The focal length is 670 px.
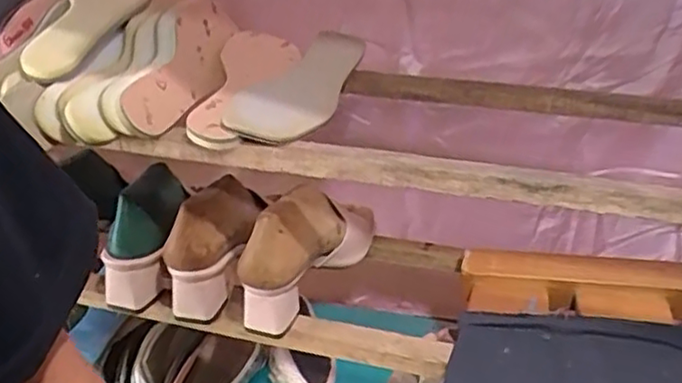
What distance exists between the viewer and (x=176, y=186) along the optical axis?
2.577 ft

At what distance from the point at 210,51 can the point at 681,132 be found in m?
0.619

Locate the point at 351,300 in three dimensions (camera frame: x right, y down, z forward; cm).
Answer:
(1.8, 18.6, 114.4)

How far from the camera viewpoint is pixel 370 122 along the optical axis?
1044mm

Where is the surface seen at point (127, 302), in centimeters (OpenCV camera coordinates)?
(-23.0, 11.9, 72.1)

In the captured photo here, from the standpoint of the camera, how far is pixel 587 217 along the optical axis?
999mm

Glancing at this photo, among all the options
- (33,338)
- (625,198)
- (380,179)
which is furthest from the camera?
(380,179)

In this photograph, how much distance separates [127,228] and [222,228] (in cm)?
9.7

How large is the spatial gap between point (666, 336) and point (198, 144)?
0.478 meters

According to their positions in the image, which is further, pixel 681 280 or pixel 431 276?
pixel 431 276

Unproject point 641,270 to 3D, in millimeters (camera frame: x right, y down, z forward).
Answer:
(308, 81, 682)

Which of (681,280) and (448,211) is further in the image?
(448,211)

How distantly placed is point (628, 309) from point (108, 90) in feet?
1.787

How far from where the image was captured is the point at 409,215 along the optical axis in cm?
110.0

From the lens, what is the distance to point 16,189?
343 mm

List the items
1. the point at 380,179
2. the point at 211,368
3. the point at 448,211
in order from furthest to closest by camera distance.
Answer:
the point at 448,211 > the point at 211,368 > the point at 380,179

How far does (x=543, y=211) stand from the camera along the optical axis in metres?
1.035

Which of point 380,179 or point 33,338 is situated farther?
point 380,179

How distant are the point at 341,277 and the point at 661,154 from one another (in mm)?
532

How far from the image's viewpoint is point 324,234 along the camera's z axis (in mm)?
718

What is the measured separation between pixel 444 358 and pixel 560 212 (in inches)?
17.65

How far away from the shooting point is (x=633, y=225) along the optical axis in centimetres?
98.3

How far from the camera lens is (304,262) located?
67.6 cm
